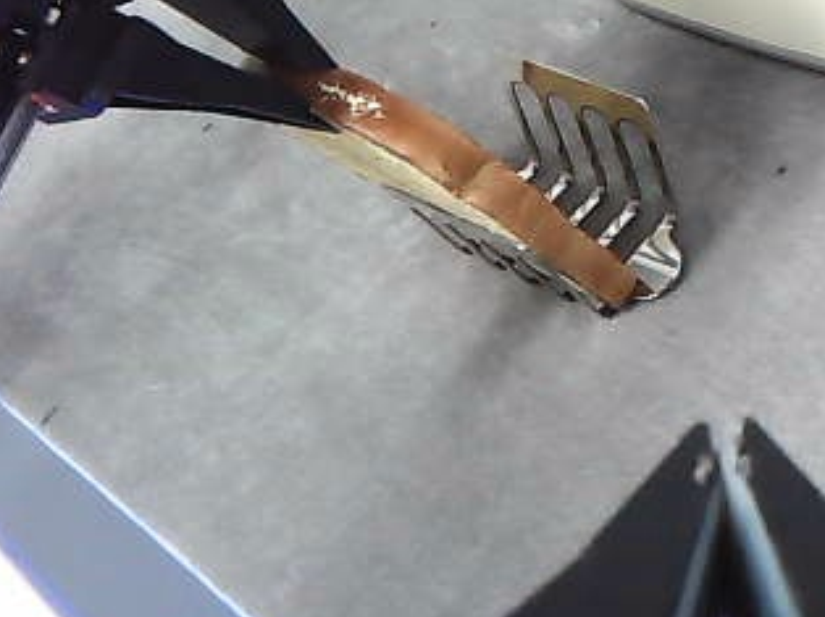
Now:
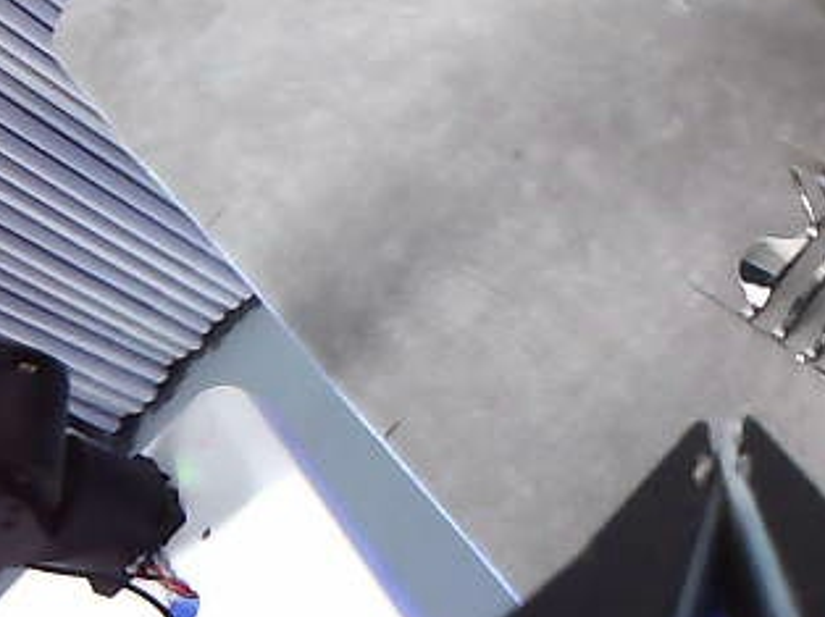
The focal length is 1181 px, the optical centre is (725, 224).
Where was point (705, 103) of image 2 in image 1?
[418, 63]
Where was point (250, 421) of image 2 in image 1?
out of view
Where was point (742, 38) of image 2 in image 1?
[457, 2]
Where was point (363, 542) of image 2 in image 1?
[7, 541]
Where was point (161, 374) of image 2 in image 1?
out of view
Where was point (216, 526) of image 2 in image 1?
out of view
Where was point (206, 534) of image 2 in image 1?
out of view
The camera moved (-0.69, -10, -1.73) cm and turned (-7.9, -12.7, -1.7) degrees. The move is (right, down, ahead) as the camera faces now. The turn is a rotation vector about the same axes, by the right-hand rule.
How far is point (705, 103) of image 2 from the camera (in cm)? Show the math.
In image 1: (418, 63)
Lens distortion: small
Without the rotation = (418, 63) rotated by (7.9, 12.7, 1.7) degrees = (689, -105)
Shift in y = -105 - 103 = -208 px
Pixels from centre = -105 - 224 = -329 px
Depth = (focal length * move down - pixels from centre * move ahead) / shift = (1181 * (-10) - (-329) * (-1.73)) / (-208) = (-11810 - 569.17) / (-208) = -12379.17 / (-208) = 59.5 cm
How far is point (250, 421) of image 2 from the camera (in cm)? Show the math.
In image 1: out of view, so can't triangulate
Estimated depth ≈ 62.4 cm
